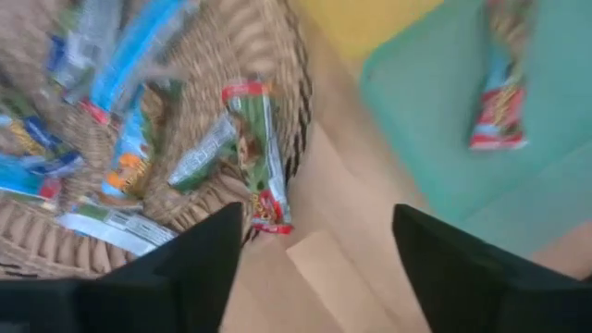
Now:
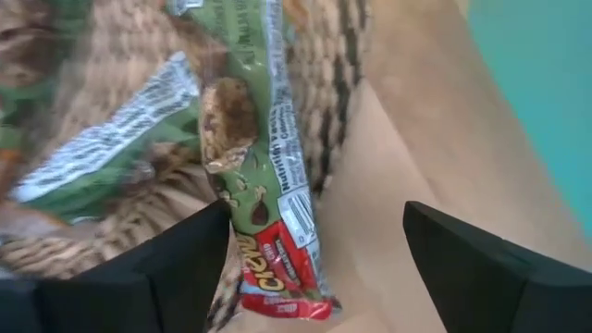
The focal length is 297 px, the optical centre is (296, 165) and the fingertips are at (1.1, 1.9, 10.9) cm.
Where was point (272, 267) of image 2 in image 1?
[265, 209]
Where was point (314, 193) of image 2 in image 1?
[290, 175]
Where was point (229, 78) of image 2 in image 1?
[250, 133]
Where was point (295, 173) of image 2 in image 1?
[277, 168]
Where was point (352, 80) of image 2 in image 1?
[307, 119]
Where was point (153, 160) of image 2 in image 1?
[219, 163]
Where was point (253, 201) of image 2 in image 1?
[258, 180]
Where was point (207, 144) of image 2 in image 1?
[241, 158]
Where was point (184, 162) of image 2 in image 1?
[231, 163]
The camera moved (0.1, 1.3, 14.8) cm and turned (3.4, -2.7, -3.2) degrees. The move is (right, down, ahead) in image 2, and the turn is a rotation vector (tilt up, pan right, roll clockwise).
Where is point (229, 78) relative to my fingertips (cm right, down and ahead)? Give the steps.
Same point in image 1: (250, 133)
Lens distortion: small
With the camera's turn undone = (250, 133) rotated by (-3.4, 2.7, 3.2) degrees = (266, 149)
Disparity in y = 149 - 78 = 71 px
Pixels from centre = 149 - 165 = -16 px
Depth = (focal length * move down - pixels from centre * move ahead) / disparity = (297 * 1.3 - (-16) * 14.8) / 71 = (386.1 - (-236.8)) / 71 = 622.9 / 71 = 8.8 cm
Right of the camera = (x - centre x) * depth / focal length = (229 - 296) * 8.8 / 297 = -2.0 cm
Down from the camera = (y - centre y) * depth / focal length = (78 - 165) * 8.8 / 297 = -2.6 cm
Offset = (right, down, depth) - fingertips = (-2.0, -2.6, 8.8) - (1.1, 1.9, 10.9) = (-3.1, -4.5, -2.1) cm
Between the fingers? no
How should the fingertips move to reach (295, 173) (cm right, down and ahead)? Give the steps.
Same point in image 1: (277, 168)
Lens distortion: small, but the shift is too small to rely on once the turn is undone
Depth by eye: about 10.2 cm
Right of the camera = (x - centre x) * depth / focal length = (295 - 296) * 10.2 / 297 = 0.0 cm
Down from the camera = (y - centre y) * depth / focal length = (173 - 165) * 10.2 / 297 = 0.3 cm
Offset = (right, down, depth) - fingertips = (0.0, 0.3, 10.2) - (1.1, 1.9, 10.9) = (-1.1, -1.6, -0.7) cm
Between the fingers? maybe
